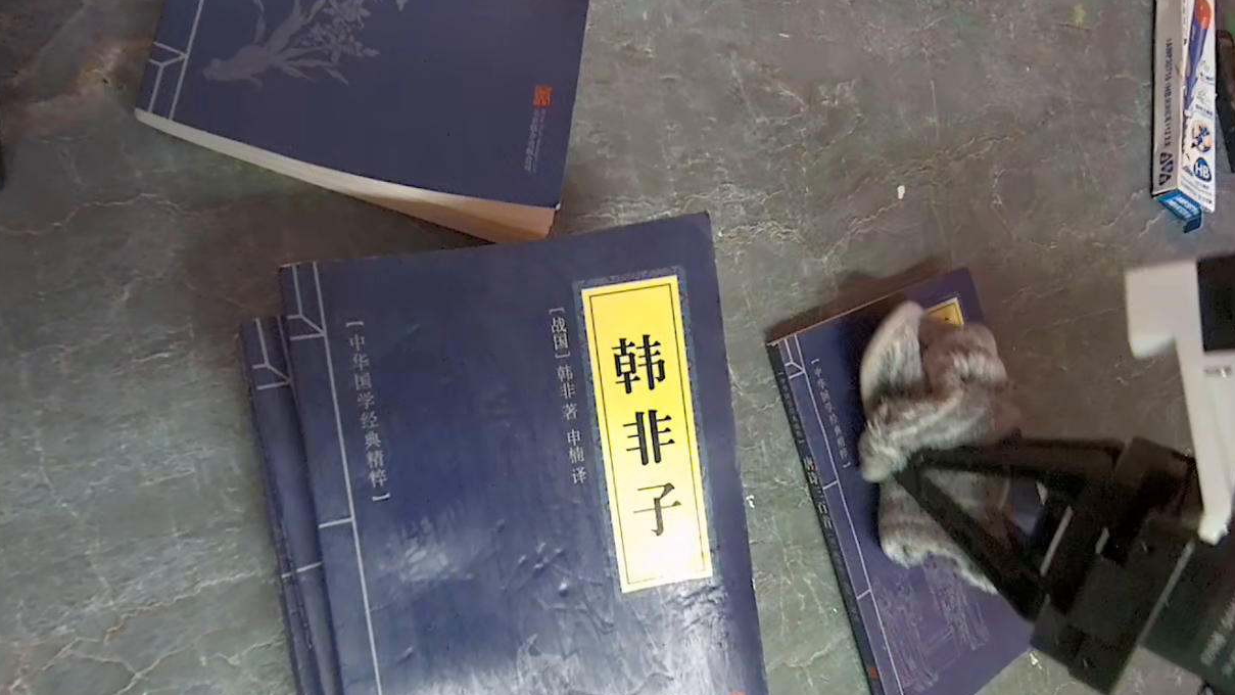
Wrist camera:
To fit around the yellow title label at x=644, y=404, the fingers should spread three centimetres.
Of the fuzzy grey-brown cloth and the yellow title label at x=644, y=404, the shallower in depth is the yellow title label.
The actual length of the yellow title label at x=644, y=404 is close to nine centimetres.
